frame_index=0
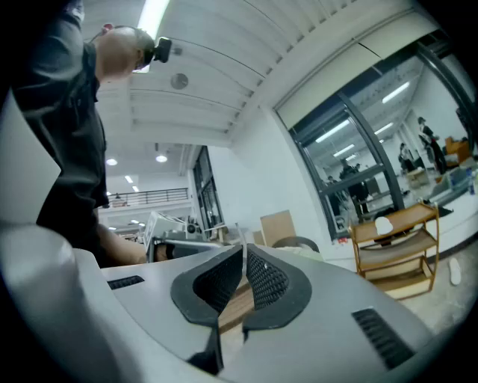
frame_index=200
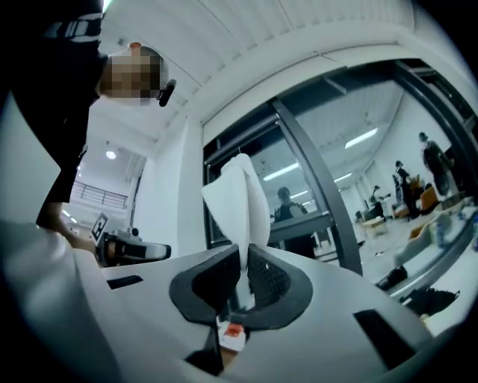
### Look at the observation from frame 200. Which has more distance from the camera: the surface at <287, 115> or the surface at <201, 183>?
the surface at <201, 183>

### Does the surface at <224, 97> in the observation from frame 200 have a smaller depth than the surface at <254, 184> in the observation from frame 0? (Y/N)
Y

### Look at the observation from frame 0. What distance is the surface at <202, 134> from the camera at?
210 centimeters

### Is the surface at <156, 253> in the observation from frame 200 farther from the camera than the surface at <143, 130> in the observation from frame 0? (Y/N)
N

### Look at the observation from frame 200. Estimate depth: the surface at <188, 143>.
112 centimeters

